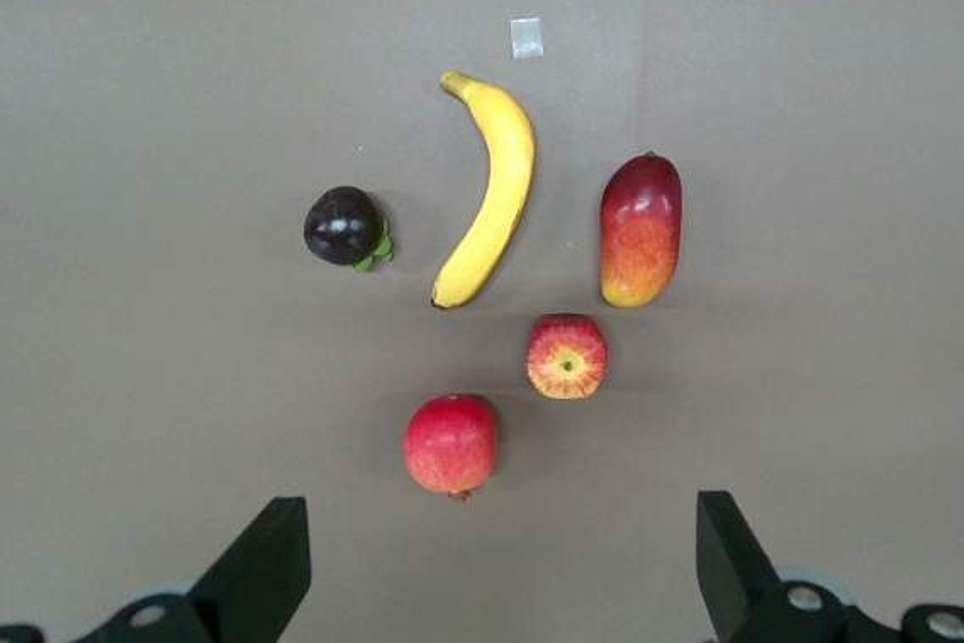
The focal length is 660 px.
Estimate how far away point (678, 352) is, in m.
0.566
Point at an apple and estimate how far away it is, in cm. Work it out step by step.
Position in the image: (567, 355)
Edges: (567, 314), (567, 399)
Span in the image = 399 - 314 = 85 px
True span ~ 6.5 cm
Distance = focal length * true span / span in the image = 660 * 6.5 / 85 = 50.5 cm
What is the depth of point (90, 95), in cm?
54.0
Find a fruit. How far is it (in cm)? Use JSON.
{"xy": [452, 445], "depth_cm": 51.7}
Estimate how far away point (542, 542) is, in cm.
60.0
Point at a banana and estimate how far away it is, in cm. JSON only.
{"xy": [489, 190], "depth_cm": 51.5}
